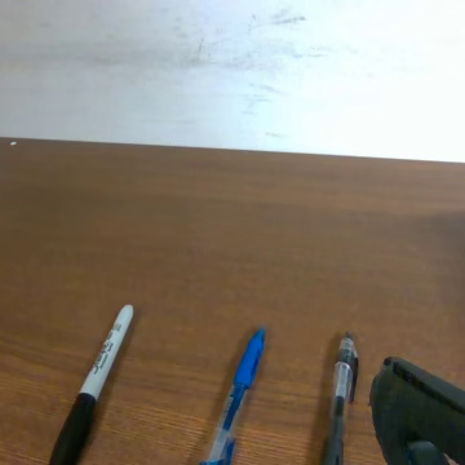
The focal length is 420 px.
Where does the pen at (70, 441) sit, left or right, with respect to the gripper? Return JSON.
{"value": "left"}
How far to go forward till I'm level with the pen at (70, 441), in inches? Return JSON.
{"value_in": 3.6}
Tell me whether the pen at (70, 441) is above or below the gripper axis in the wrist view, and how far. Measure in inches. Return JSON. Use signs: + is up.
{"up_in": -5.5}
